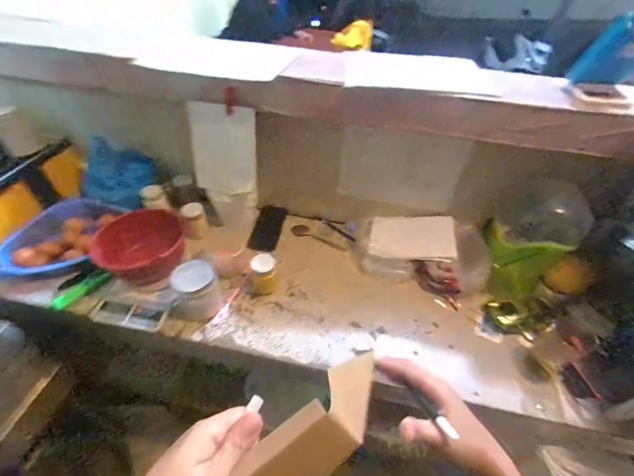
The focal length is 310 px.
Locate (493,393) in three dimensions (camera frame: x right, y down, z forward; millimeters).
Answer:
(344, 304, 609)

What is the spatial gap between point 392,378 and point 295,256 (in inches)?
19.62

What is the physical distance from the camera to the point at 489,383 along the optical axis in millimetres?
621

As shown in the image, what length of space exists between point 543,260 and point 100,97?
1.18 metres

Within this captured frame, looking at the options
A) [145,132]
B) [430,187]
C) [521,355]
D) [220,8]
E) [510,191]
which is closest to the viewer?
[521,355]

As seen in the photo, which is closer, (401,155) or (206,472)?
(206,472)

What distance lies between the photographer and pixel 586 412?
576mm

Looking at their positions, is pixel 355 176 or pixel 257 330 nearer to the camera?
pixel 257 330

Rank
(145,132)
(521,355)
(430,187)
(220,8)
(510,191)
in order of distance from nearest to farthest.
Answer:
(521,355), (510,191), (430,187), (145,132), (220,8)

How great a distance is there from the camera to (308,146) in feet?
2.62

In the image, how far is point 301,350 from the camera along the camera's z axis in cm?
65.0

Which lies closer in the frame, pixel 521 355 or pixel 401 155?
pixel 521 355

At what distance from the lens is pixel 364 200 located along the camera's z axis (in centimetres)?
86.4

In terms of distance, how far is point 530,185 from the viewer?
66.9 centimetres

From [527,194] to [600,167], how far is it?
0.412ft

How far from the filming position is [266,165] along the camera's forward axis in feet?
2.69

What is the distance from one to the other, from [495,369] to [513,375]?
3.2 cm

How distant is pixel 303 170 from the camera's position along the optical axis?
833mm

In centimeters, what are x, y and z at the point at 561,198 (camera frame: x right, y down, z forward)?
(50.2, -8.1, 64.0)

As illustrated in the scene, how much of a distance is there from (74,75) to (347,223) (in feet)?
2.63

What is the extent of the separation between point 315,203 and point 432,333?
1.452 ft

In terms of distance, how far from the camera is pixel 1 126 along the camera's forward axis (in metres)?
0.76

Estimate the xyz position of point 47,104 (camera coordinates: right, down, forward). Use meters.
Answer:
(-0.687, -0.340, 0.797)
